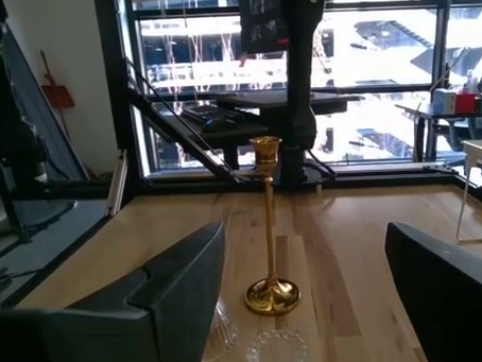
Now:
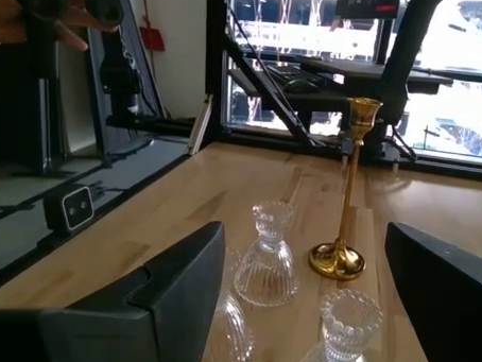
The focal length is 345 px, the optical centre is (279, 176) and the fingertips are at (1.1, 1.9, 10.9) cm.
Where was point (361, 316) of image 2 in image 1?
[285, 356]
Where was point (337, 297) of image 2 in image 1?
[261, 342]
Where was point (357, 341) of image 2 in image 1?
out of view
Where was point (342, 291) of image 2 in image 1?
[267, 333]
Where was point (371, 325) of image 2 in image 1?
out of view
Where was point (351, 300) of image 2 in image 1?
[276, 341]
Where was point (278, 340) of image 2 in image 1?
out of view
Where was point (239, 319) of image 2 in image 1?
out of view
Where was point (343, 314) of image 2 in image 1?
[268, 358]
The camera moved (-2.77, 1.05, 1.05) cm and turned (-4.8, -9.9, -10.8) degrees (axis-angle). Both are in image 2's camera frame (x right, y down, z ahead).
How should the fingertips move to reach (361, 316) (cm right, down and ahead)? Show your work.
In image 1: (285, 356)
Lens distortion: small
With the camera's turn undone = (285, 356) rotated by (4.8, 9.9, 10.8) degrees = (313, 326)
Disparity in x = 313 - 361 = -48 px
Pixels from centre = 313 - 279 = 34 px
Depth = (focal length * move right - pixels from centre * move ahead) / disparity = (345 * (-2.77) - 34 * 1.05) / (-48) = (-955.65 - 35.7) / (-48) = -991.35 / (-48) = 20.7 cm
Right of the camera = (x - centre x) * depth / focal length = (361 - 279) * 20.7 / 345 = 4.9 cm
Down from the camera = (y - centre y) * depth / focal length = (316 - 176) * 20.7 / 345 = 8.4 cm
Offset = (right, down, depth) - fingertips = (4.9, 8.4, 20.7) - (1.1, 1.9, 10.9) = (3.8, 6.5, 9.8) cm
Would the fingertips close on that exact spot? no
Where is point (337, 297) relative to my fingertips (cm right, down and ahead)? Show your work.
In image 1: (261, 342)
Lens distortion: small
With the camera's turn undone = (261, 342) rotated by (4.8, 9.9, 10.8) degrees = (293, 307)
Disparity in x = 293 - 337 = -44 px
Pixels from centre = 293 - 279 = 14 px
Depth = (focal length * move right - pixels from centre * move ahead) / disparity = (345 * (-2.77) - 14 * 1.05) / (-44) = (-955.65 - 14.7) / (-44) = -970.35 / (-44) = 22.1 cm
Right of the camera = (x - centre x) * depth / focal length = (337 - 279) * 22.1 / 345 = 3.7 cm
Down from the camera = (y - centre y) * depth / focal length = (297 - 176) * 22.1 / 345 = 7.8 cm
Offset = (right, down, depth) - fingertips = (3.7, 7.8, 22.1) - (1.1, 1.9, 10.9) = (2.6, 5.9, 11.2) cm
Would the fingertips close on that exact spot? no
